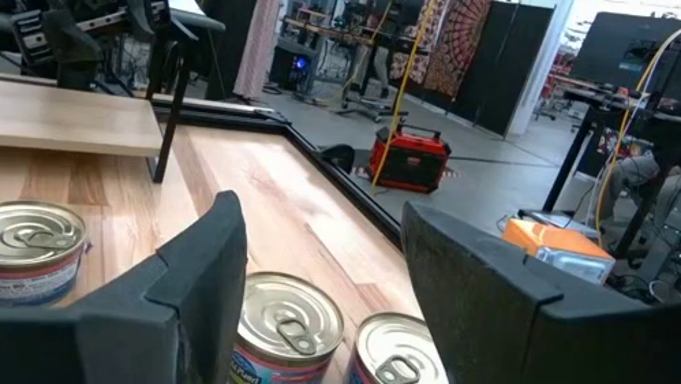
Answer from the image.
(1) For alignment with the tins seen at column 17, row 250, how much vertical motion in the tool frame does the gripper need? Reply in plain English.
Solution: Relative to where the jaws point in the wrist view, the tins are 0.120m down.
(2) How far must I translate sideways so my jaws align with the tins? Reply in plain English.
Solution: To be in line with the tins, the fingertips should slide 0.195m to the left.
(3) How far forward of the tool tip is the tins, along the tool axis? Reply in plain English.
Solution: The gripper's remaining advance to be level with the tins is 0.160m.
